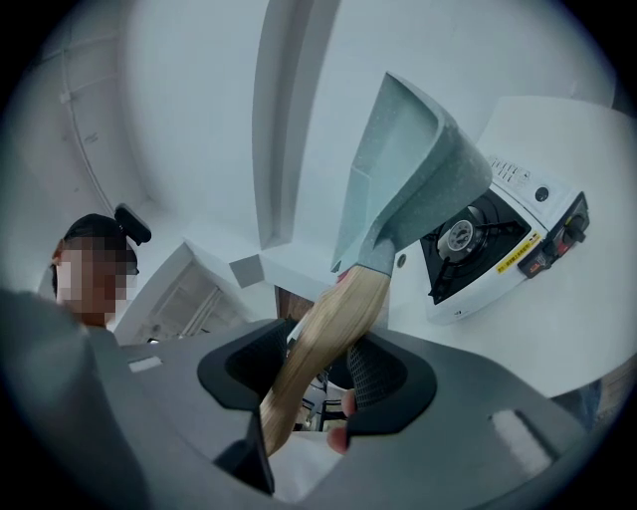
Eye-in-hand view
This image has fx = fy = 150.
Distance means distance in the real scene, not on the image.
### What distance is there between the spot at pixel column 265, row 300 and the spot at pixel column 235, row 231? No need to be exact.
121 centimeters

### What distance is there between the spot at pixel column 219, row 155 and the spot at pixel column 317, row 286? No need to be exact.
98 centimeters

### What distance is there between the spot at pixel column 308, row 232 and the spot at pixel column 318, row 184? No need to be exact.
34 centimeters

### Find the distance between the spot at pixel column 318, row 184 and the camera. No need to be exact.
73 centimeters

